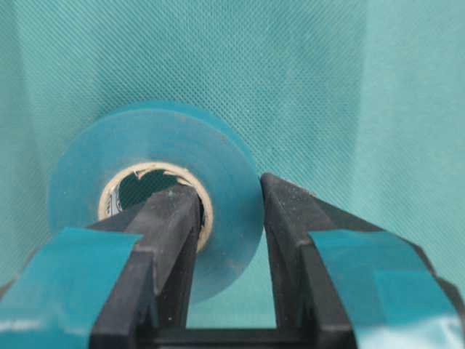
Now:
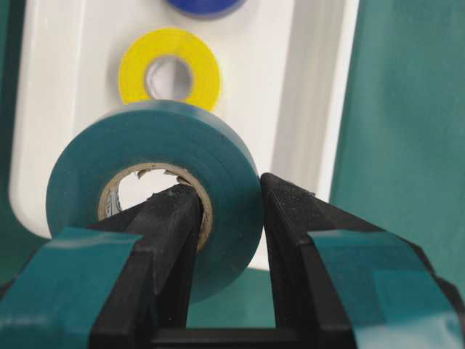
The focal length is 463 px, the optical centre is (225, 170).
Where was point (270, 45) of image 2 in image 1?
out of view
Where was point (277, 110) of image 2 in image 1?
out of view
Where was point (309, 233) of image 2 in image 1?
on the gripper
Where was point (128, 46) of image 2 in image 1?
out of view
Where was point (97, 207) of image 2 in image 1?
moved
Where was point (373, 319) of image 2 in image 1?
on the gripper
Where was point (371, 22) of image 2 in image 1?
out of view
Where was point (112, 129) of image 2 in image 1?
moved
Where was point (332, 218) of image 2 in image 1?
on the gripper
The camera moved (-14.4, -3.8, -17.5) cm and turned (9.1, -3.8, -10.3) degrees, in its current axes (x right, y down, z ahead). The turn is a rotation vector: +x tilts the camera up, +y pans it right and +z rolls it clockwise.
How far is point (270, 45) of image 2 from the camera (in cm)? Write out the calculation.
Same point in image 1: out of view, so can't triangulate
Depth ≈ 35.1 cm
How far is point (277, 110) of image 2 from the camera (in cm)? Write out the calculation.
Same point in image 1: out of view, so can't triangulate
Depth ≈ 35.5 cm
